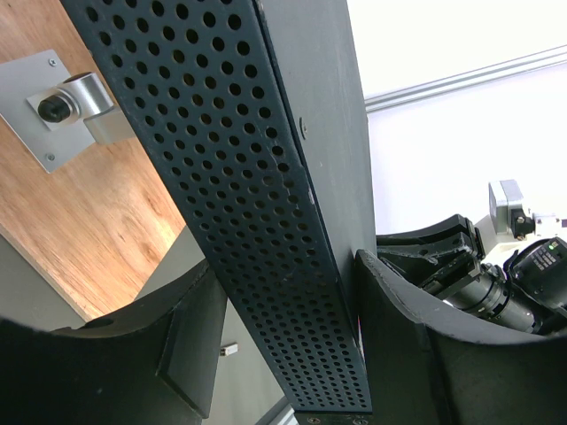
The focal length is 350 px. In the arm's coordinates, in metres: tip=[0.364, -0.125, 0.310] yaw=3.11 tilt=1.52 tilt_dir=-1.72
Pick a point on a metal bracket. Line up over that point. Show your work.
Metal bracket: pixel (56, 135)
Going straight down, the gripper lands at: (290, 257)
Gap right in the picture: about 0.006 m (as if seen from straight overhead; perspective puts the point's pixel left of the landing spot)
Gap up in the picture: about 0.193 m
Picture right, in the arm's axes = (cos(yaw), sin(yaw)) = (cos(3.11), sin(3.11)) = (-1.000, 0.032)
Picture up, in the arm's axes = (-sin(yaw), cos(yaw)) = (-0.032, -1.000)
Move = gap right * picture right + gap up * picture up = 0.006 * (-1.000, 0.032) + 0.193 * (-0.032, -1.000) = (-0.012, -0.193) m
Target = tip + move = (0.364, -0.125) + (-0.012, -0.193) = (0.352, -0.318) m
Distance to move = sqrt((-0.012)^2 + (-0.193)^2) = 0.193 m
Lined up before the move (within 0.02 m)? 0.193 >= 0.02, so no
